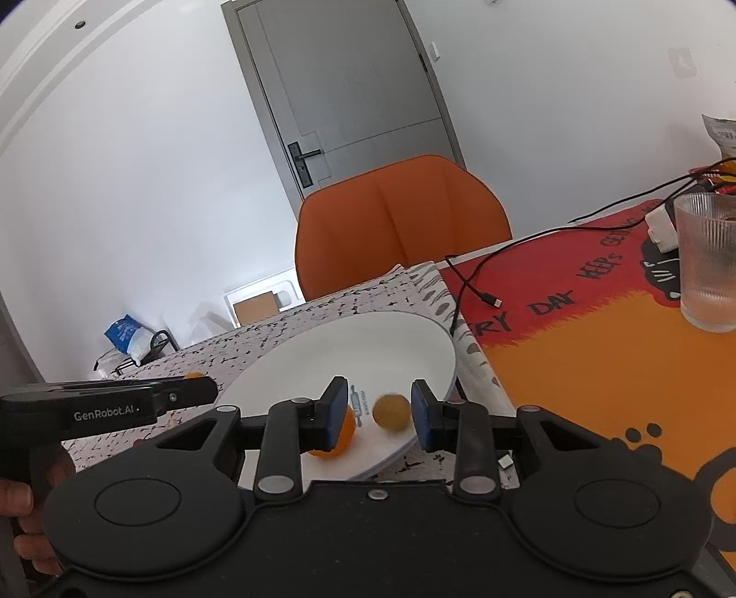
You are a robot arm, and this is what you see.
How far away does point 318,435 sit from the point where this was shot in m? 0.092m from the camera.
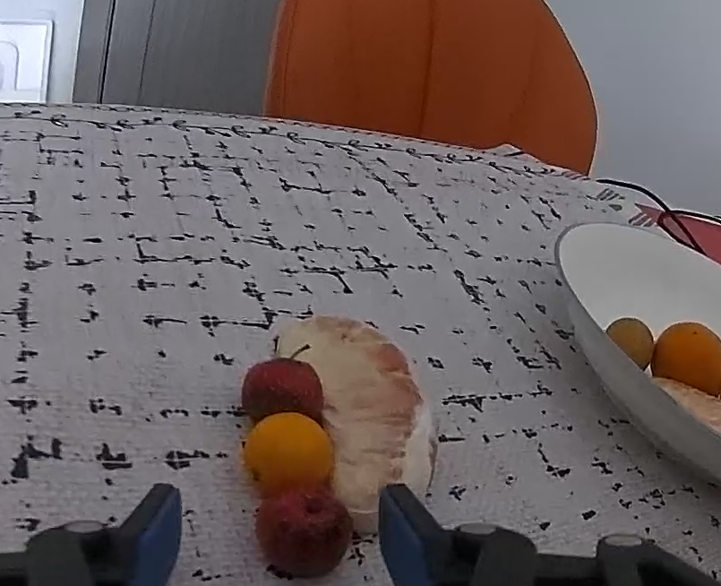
How far away does point 270,145 sit from the point where this was shot in m? 0.421m from the camera.
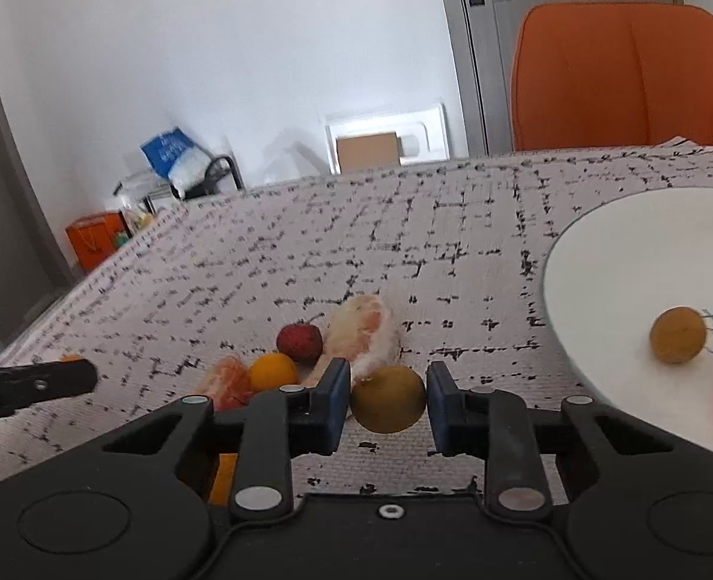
How far away does point 634,10 sit from the point where this was shot in m? 0.529m from the camera.
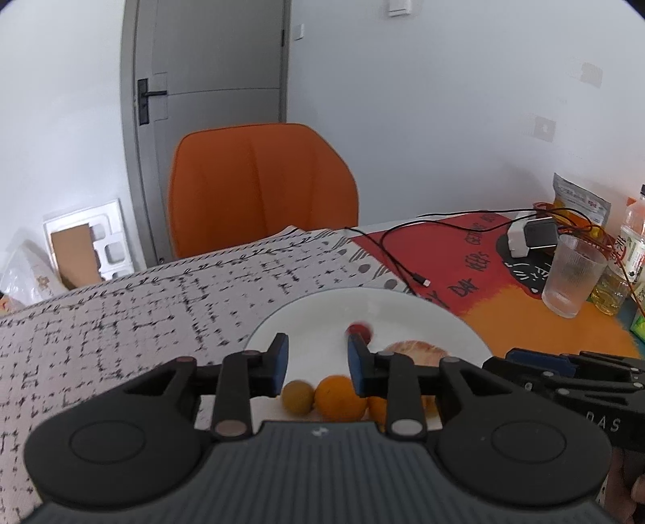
How far away does point 450,206 sit from the point where this was shot in m? 0.851m from the camera.
